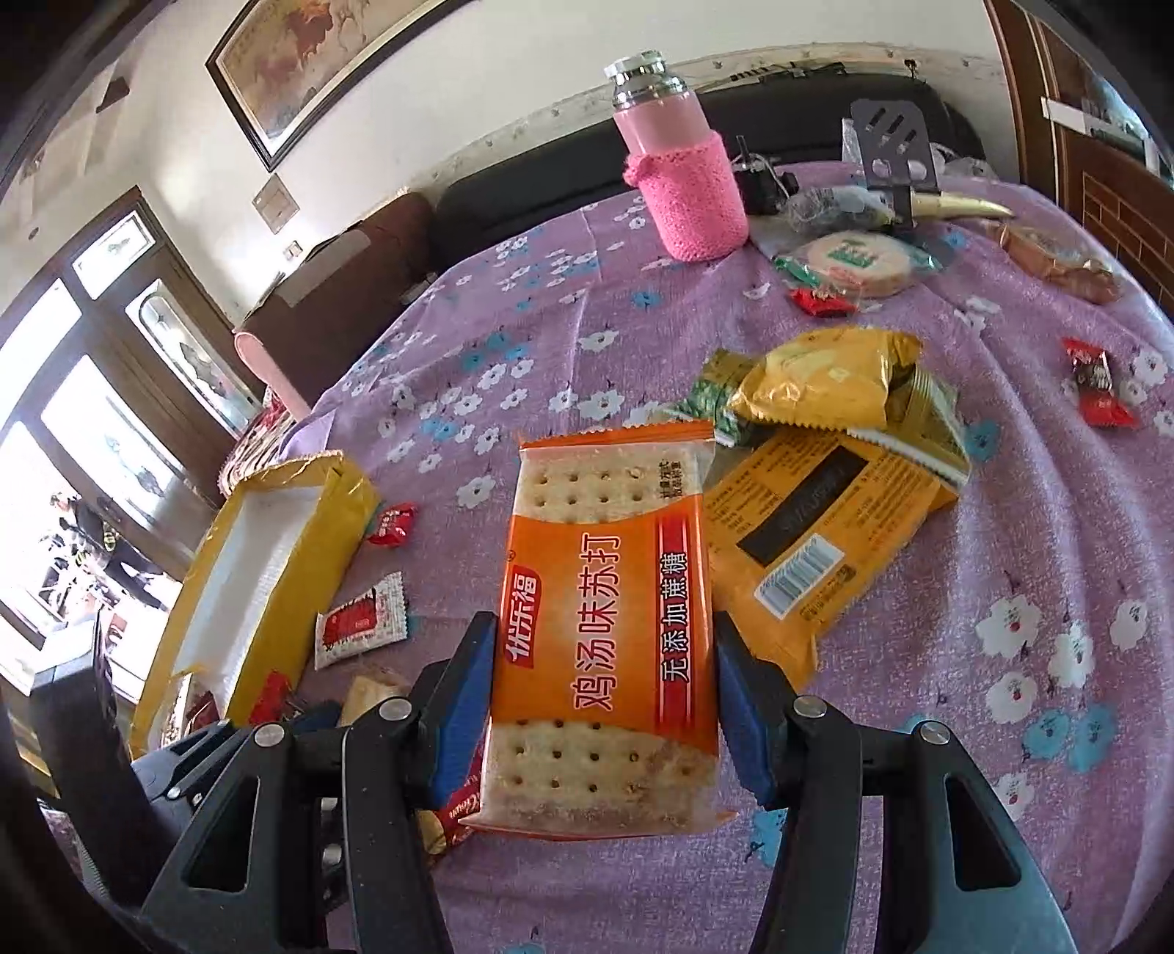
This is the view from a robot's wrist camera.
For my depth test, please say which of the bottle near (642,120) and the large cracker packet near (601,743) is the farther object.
the bottle
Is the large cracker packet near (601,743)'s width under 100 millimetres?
yes
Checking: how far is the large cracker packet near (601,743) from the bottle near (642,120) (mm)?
about 366 millimetres
